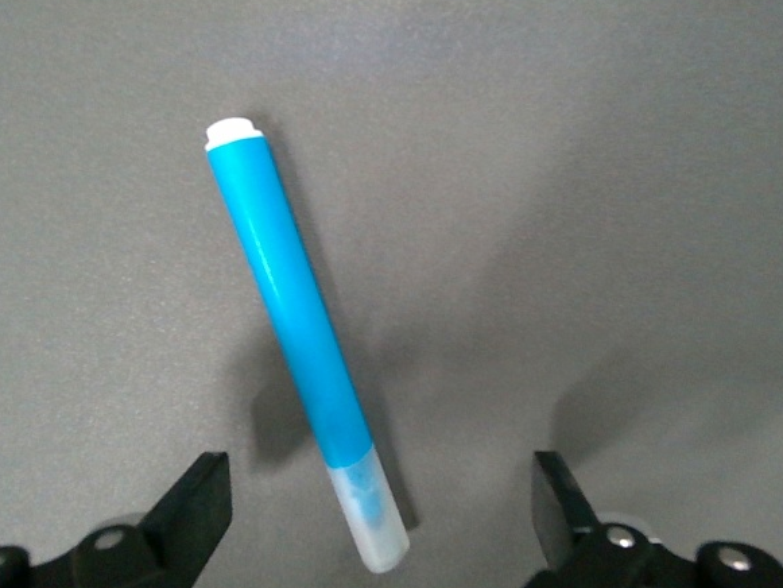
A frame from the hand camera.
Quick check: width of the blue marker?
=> 0.6 in.
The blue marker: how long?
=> 5.2 in.
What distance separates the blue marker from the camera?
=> 5.1 in.
